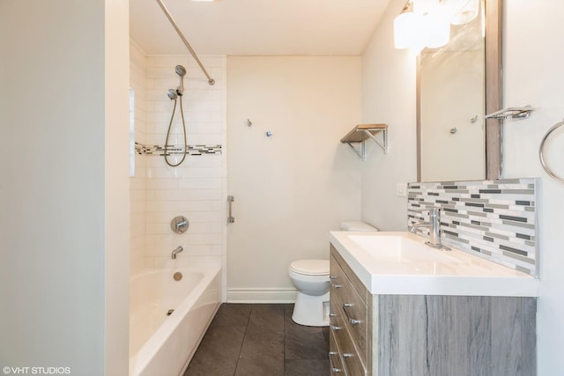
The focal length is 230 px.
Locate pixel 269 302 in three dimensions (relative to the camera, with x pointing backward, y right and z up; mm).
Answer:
(-2395, -130, -1169)

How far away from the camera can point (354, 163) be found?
2396mm

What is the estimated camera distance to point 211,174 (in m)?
2.42

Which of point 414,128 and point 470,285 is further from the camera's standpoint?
point 414,128

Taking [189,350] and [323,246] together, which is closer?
[189,350]

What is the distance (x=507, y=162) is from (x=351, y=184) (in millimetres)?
1581

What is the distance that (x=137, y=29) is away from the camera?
2023 millimetres

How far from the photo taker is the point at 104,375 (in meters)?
0.87

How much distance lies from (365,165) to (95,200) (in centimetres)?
207

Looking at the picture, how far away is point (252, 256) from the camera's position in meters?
2.43

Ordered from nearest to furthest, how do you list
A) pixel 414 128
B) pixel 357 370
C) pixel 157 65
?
pixel 357 370 → pixel 414 128 → pixel 157 65

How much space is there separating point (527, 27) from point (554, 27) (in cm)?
10

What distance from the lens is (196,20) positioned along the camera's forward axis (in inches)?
75.6

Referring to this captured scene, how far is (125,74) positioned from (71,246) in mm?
713

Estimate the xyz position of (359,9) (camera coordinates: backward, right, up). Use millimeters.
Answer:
(-1780, 585, 1357)

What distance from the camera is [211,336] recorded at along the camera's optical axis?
6.12 feet

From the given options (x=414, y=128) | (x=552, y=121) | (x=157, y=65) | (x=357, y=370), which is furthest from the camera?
(x=157, y=65)

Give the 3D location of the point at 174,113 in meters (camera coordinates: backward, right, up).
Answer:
(-2.37, -1.09, 0.76)

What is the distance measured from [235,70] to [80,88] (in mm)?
1787

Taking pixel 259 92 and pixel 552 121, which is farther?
pixel 259 92

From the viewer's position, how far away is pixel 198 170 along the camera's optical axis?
2416mm

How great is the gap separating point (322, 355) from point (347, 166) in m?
1.63

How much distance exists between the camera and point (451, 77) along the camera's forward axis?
110 centimetres
